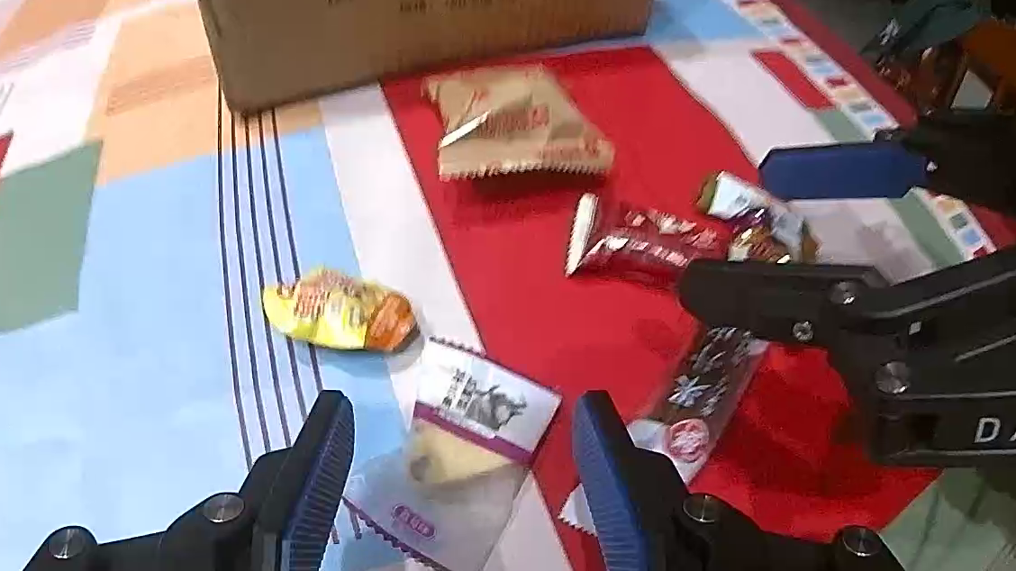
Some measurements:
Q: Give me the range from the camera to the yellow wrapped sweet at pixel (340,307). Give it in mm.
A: 159 mm
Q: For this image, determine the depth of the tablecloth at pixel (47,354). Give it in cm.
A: 16.2 cm
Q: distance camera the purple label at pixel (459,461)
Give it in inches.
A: 5.6 in
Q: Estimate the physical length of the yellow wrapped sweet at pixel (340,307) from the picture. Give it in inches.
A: 1.9 in
